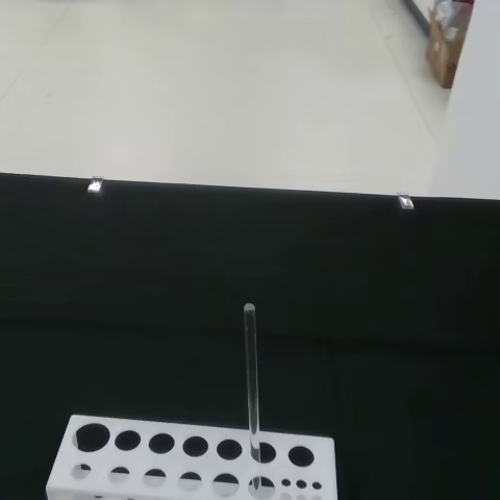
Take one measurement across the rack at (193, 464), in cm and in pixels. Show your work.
Actual span ≈ 22.7 cm
Edges: (56, 457), (334, 457)
Span in pixels = 334 - 56 = 278 px
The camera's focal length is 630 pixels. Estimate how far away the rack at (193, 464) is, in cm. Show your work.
Distance = focal length × actual span / span in pixels = 630 × 22.7 / 278 = 51.4 cm
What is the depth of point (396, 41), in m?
3.598
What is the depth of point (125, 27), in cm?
354.4
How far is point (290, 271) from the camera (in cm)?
86.2
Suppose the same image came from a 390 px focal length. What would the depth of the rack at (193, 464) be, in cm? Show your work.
Distance = focal length × actual span / span in pixels = 390 × 22.7 / 278 = 31.8 cm
